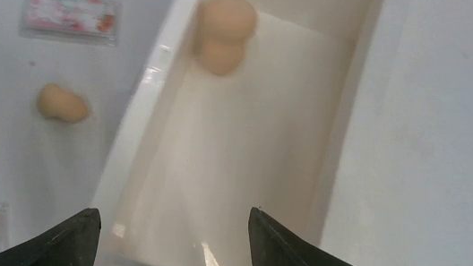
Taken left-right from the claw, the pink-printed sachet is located 15.3 centimetres left.
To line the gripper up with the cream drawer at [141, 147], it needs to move 2.1 centimetres left.
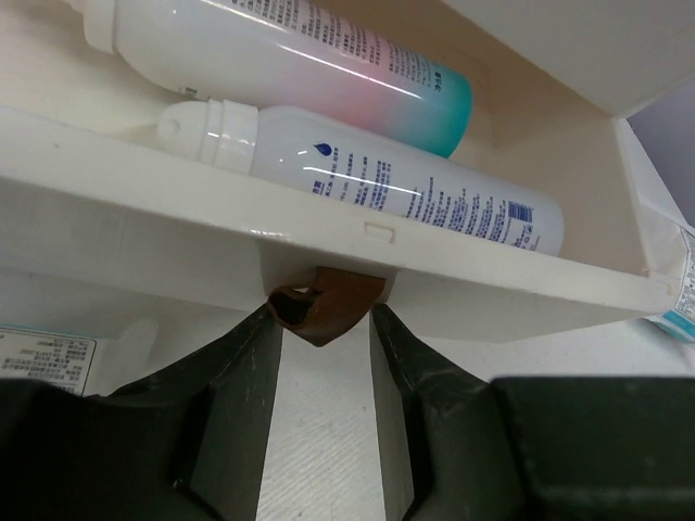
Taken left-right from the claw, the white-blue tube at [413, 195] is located 3.0 centimetres right.
